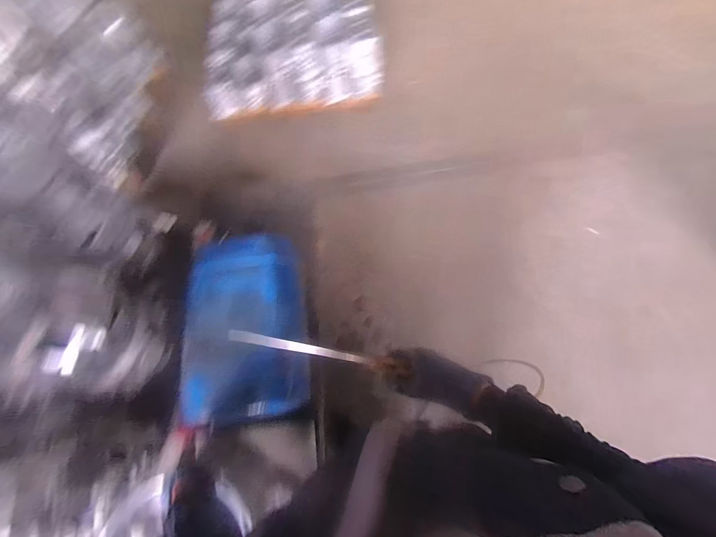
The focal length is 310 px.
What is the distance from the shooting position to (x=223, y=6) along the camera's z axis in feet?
5.109

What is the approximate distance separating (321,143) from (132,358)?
1.696m

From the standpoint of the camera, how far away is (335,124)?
2049 millimetres

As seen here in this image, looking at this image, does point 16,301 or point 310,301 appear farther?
point 310,301

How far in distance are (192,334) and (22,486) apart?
36.8 centimetres

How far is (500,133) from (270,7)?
1436 mm

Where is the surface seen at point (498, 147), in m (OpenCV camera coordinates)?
(0.834, -0.720, 1.853)

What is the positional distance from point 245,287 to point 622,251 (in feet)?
5.408

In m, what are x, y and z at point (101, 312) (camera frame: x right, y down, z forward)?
(-0.597, 0.104, 0.729)

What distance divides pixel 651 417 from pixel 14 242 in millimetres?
2090

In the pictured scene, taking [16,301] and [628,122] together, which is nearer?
[16,301]

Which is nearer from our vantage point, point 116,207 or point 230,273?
point 230,273

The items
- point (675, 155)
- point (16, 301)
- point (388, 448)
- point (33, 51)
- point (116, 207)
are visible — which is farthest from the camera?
point (675, 155)

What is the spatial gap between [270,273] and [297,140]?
1.471 metres

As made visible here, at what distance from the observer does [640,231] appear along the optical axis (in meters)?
1.414

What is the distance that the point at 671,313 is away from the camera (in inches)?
50.46

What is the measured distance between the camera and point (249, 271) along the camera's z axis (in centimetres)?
83.0

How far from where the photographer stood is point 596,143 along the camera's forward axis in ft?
5.395

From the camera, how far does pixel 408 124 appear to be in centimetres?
204.6

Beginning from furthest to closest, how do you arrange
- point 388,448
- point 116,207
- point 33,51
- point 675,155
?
point 675,155
point 33,51
point 116,207
point 388,448

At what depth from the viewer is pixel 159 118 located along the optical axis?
5.860 ft

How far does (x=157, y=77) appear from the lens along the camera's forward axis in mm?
1769

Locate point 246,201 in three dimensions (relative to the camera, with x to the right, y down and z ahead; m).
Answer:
(-0.447, -0.268, 1.251)
